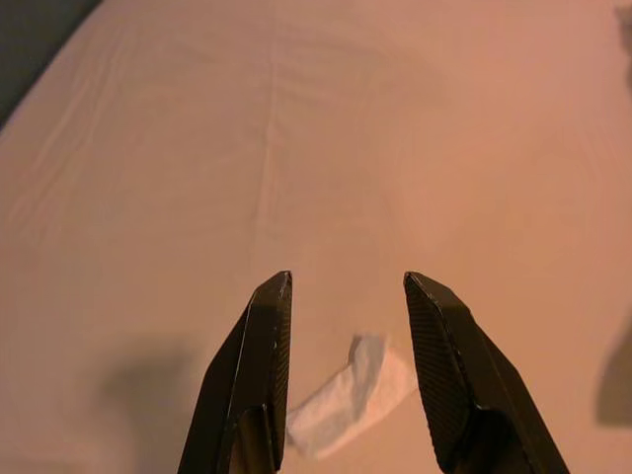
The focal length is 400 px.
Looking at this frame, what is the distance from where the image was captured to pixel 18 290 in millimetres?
403

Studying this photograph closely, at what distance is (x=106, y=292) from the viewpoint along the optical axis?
1.287 ft

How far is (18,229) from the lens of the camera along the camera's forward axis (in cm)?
44.8

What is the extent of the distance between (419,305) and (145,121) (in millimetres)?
535

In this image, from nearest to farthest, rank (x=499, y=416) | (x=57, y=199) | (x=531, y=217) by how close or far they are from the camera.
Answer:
(x=499, y=416) → (x=531, y=217) → (x=57, y=199)

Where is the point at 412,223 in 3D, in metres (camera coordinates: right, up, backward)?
(0.096, 0.011, -0.401)

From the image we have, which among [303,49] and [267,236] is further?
[303,49]

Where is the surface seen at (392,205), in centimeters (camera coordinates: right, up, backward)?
(7.9, 3.0, -41.6)

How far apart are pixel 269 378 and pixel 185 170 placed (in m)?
0.445

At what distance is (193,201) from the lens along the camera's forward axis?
1.474 feet

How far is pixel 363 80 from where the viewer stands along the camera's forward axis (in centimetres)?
54.4

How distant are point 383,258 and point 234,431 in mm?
328

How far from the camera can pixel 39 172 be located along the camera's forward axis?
497 mm

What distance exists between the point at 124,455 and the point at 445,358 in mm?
328

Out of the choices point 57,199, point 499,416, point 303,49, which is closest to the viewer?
point 499,416

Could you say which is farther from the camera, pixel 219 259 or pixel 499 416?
pixel 219 259

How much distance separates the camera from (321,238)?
403 mm

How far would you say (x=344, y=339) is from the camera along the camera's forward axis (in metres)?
0.340

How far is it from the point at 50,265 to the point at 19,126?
25.7 cm

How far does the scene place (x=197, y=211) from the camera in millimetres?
440

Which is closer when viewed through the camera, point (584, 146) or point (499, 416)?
point (499, 416)

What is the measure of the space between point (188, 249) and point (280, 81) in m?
0.286

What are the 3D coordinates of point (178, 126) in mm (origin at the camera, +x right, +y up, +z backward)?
(-181, 142, -525)
